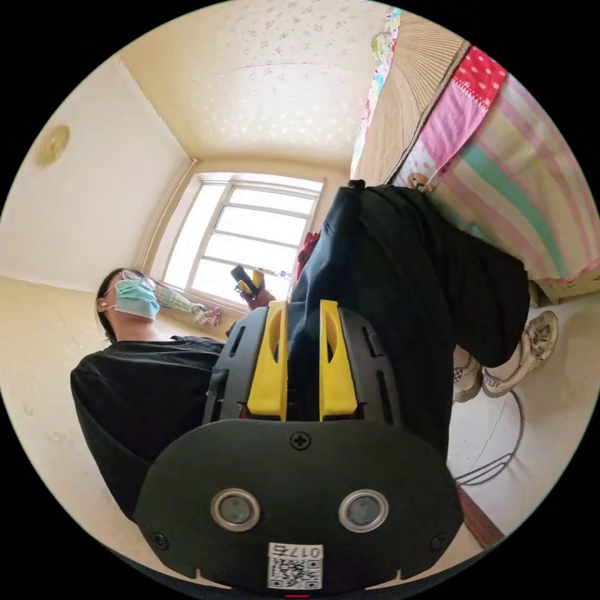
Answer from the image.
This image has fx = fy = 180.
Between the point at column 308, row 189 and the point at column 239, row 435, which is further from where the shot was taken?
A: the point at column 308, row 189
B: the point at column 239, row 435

A

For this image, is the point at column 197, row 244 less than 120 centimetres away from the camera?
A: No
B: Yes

A

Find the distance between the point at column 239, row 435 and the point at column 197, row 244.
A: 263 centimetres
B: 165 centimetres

A

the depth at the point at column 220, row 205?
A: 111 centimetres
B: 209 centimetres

B

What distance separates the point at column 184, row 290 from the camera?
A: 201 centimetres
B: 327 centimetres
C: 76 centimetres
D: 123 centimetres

A

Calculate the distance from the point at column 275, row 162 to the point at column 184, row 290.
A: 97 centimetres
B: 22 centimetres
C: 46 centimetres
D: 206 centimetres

D

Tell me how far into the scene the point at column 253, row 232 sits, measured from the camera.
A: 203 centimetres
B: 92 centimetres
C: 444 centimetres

A

